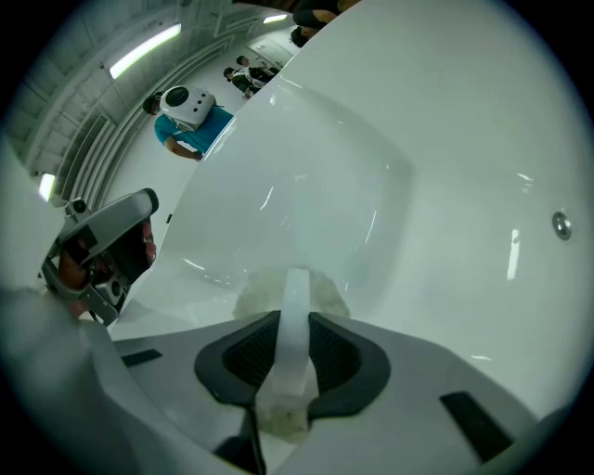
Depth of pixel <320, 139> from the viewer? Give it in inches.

11.8 inches

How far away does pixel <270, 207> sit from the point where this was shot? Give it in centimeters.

28.0 centimeters

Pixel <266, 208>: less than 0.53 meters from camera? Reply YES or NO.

YES

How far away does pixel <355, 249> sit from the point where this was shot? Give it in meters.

0.314 meters

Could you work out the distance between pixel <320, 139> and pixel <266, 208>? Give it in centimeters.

22.3 centimeters

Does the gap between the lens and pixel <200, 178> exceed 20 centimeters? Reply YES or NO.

YES

